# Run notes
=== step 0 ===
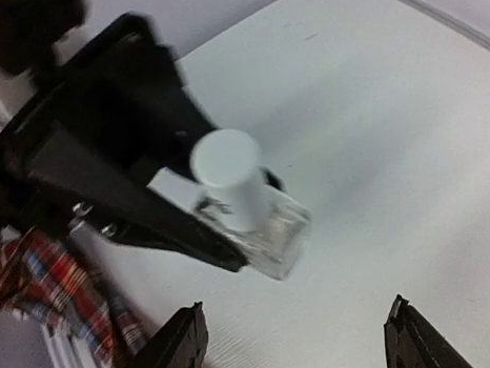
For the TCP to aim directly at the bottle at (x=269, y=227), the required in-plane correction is one centimetre to the left and one centimetre up.
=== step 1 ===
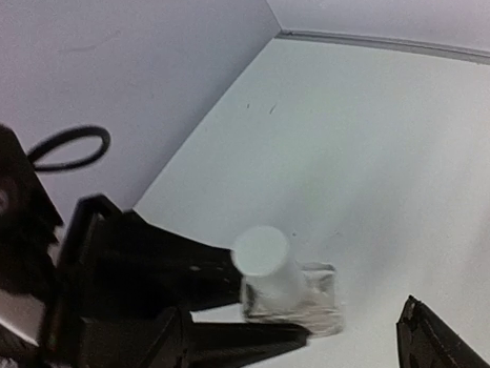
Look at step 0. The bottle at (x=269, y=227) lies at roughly twelve centimetres from the camera.
